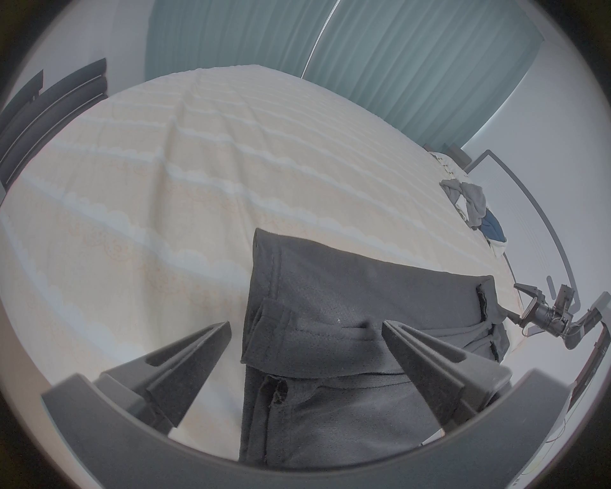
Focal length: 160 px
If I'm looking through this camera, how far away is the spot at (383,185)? around 26.7 cm
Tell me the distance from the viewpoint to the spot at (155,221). around 9.6 cm
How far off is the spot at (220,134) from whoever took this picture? around 17.4 cm
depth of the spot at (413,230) around 22.9 cm
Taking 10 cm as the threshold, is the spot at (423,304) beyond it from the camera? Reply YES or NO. YES
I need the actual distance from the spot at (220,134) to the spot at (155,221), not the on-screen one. around 14.7 cm
